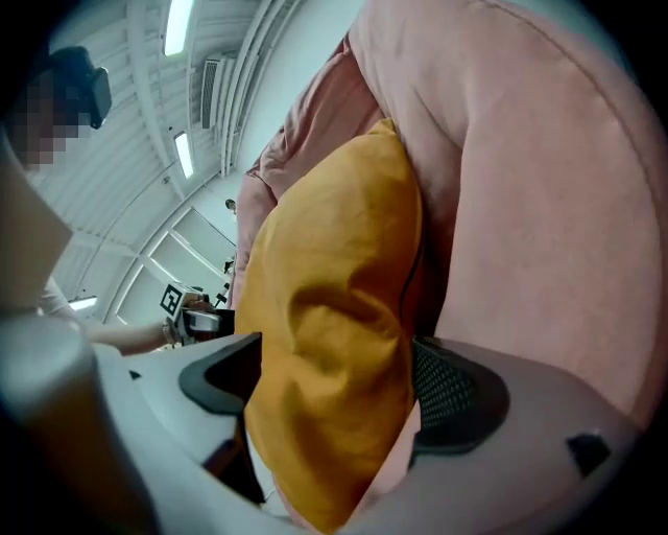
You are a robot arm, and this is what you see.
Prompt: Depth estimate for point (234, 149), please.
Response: roughly 2.71 m

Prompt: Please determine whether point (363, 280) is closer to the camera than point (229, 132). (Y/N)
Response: Y

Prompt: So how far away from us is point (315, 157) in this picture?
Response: roughly 0.26 m

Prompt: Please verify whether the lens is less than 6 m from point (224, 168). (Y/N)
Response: Y

